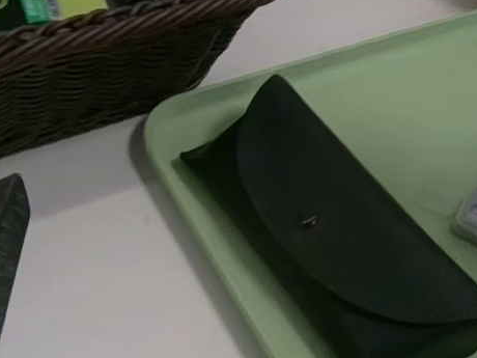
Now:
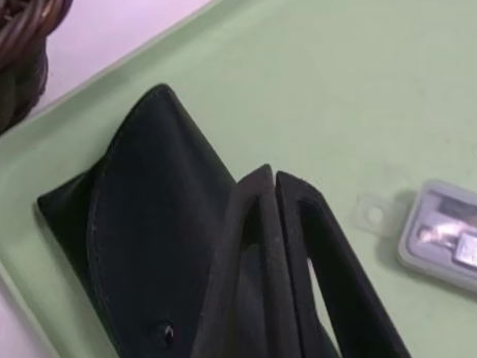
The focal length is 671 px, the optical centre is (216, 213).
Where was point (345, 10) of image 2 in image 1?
[419, 79]
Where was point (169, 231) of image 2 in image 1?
[306, 158]
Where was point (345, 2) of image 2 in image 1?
[419, 74]
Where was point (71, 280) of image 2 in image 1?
[210, 198]
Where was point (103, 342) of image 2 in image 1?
[232, 240]
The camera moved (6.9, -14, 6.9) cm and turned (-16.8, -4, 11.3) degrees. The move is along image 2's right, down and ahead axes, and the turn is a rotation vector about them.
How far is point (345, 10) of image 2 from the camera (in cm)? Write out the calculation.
In image 1: (419, 79)
Lens distortion: small
Corrected for the turn = (419, 79) rotated by (16.8, 4, -11.3) degrees = (444, -201)
Parallax in y = -201 - 10 = -211 px
Pixels from centre = -201 - 213 = -414 px
Depth = (focal length · move down - pixels from centre · move ahead) / parallax = (671 · (-14) - (-414) · 6.9) / (-211) = (-9394 - (-2856.6)) / (-211) = -6537.4 / (-211) = 31.0 cm
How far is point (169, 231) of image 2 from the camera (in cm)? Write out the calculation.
In image 1: (306, 158)
Lens distortion: small
Corrected for the turn = (306, 158) rotated by (16.8, 4, -11.3) degrees = (329, -75)
Parallax in y = -75 - 231 = -306 px
Pixels from centre = -75 - 213 = -288 px
Depth = (focal length · move down - pixels from centre · move ahead) / parallax = (671 · (-14) - (-288) · 6.9) / (-306) = (-9394 - (-1987.2)) / (-306) = -7406.8 / (-306) = 24.2 cm
